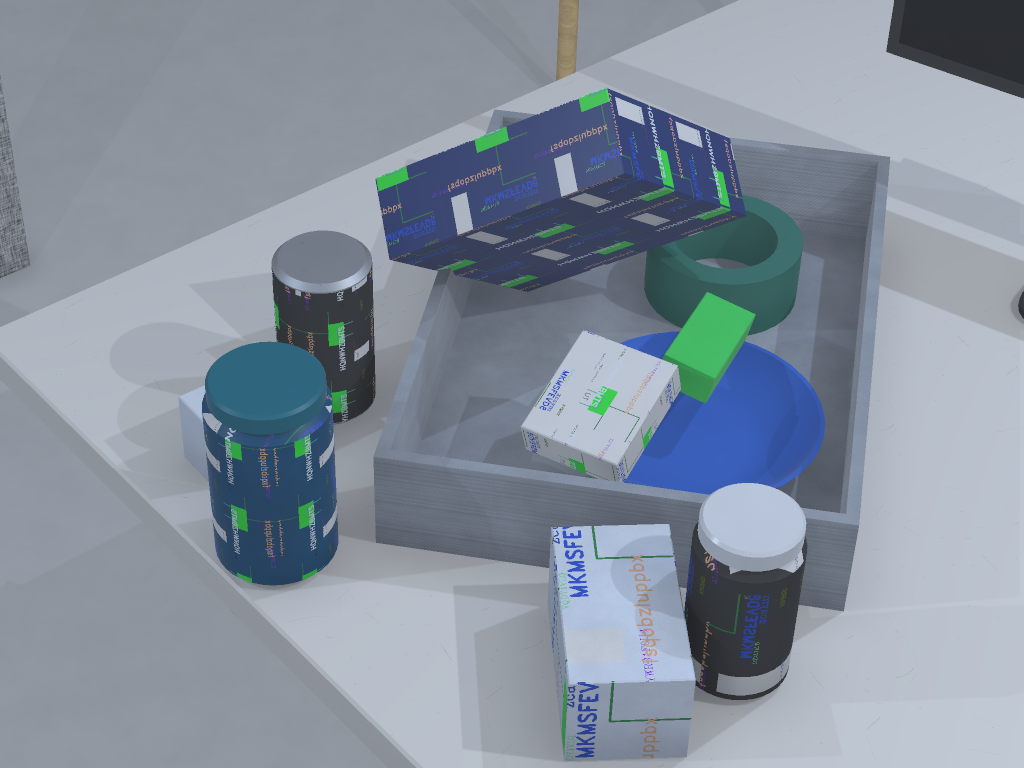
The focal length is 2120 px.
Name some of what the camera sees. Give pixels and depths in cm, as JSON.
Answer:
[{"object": "box", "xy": [619, 643], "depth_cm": 120.6}]

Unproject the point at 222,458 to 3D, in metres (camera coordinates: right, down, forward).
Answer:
(-0.173, 0.044, 1.263)

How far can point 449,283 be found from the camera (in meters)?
1.46

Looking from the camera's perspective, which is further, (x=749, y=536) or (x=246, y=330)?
(x=246, y=330)

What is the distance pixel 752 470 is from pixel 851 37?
0.58 m

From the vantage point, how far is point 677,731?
1.22m

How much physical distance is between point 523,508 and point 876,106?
61.9cm

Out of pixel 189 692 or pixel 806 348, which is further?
pixel 189 692

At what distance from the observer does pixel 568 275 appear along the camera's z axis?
1.53 m

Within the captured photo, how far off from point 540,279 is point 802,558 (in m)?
0.40

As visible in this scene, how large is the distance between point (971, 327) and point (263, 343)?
549mm

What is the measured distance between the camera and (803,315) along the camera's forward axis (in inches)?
60.76

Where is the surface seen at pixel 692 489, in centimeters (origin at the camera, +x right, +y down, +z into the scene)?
(11.9, 7.0, 139.4)

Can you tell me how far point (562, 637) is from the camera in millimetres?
1215

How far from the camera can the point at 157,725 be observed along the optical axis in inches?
85.76

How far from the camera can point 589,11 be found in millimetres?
3284

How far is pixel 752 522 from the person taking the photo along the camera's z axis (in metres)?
1.20

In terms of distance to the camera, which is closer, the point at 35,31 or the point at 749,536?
the point at 749,536
